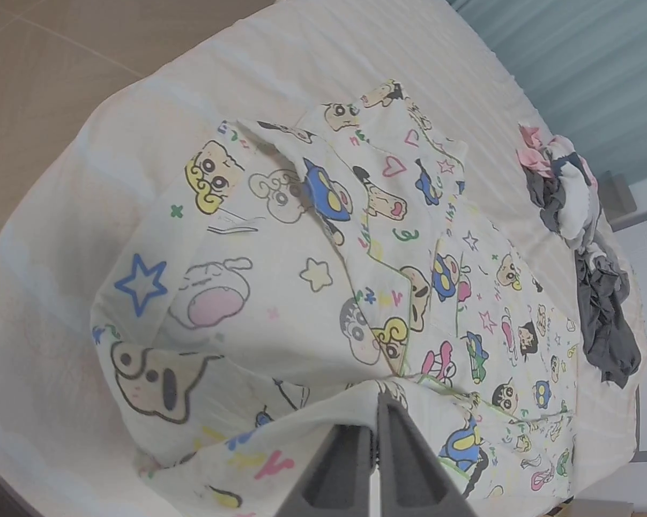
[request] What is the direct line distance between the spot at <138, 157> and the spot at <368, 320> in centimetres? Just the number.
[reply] 18.8
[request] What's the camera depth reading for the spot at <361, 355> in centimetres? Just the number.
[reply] 18.4
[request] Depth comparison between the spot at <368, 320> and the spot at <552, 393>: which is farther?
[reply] spot at <552, 393>
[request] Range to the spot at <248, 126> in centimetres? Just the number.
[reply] 18.5
